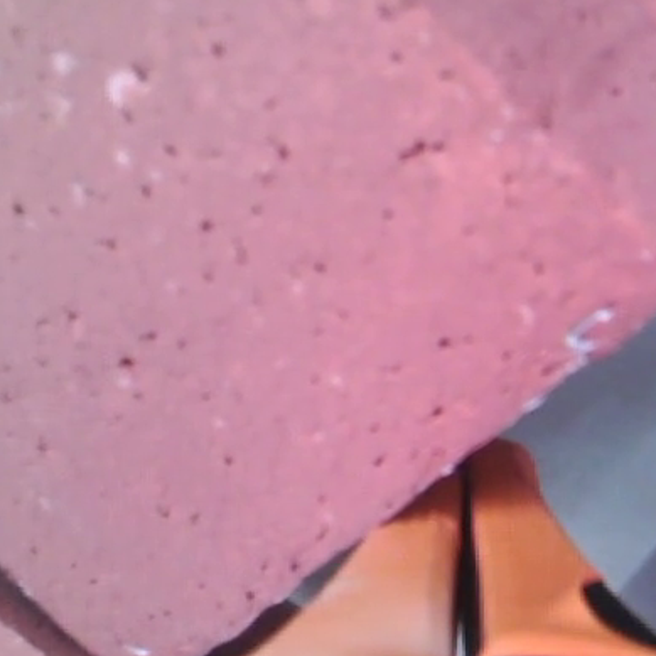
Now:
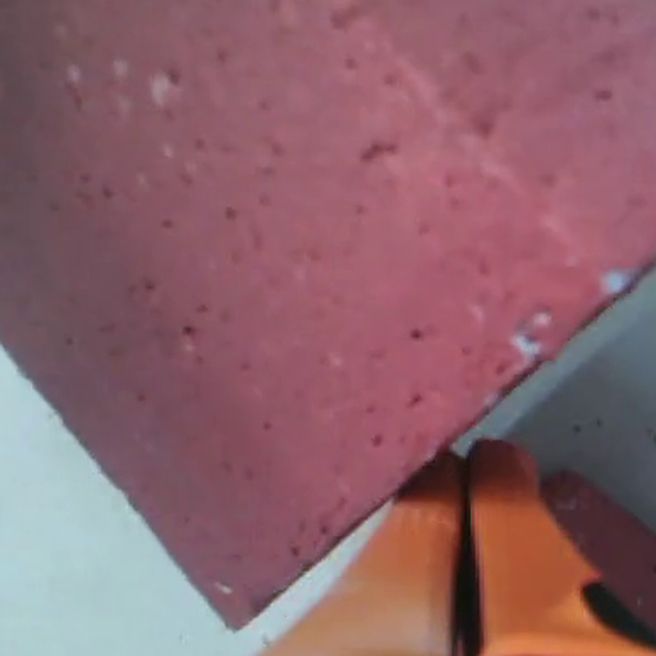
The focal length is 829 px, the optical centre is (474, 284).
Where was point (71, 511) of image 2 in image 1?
out of view
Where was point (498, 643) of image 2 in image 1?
on the gripper
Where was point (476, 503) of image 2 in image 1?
on the gripper
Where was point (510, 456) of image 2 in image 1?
on the gripper
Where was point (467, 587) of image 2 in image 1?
on the gripper
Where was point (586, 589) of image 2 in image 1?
on the gripper
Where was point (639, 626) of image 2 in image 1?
on the gripper
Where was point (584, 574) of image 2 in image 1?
on the gripper
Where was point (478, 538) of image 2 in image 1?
on the gripper
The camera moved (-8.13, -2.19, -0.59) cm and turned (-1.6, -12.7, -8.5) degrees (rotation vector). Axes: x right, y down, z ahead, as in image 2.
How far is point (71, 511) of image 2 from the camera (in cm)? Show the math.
Match in image 1: out of view, so can't triangulate
Depth ≈ 24.5 cm
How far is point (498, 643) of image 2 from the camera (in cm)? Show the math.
Match in image 1: it moves with the camera, so can't triangulate
Depth ≈ 7.0 cm
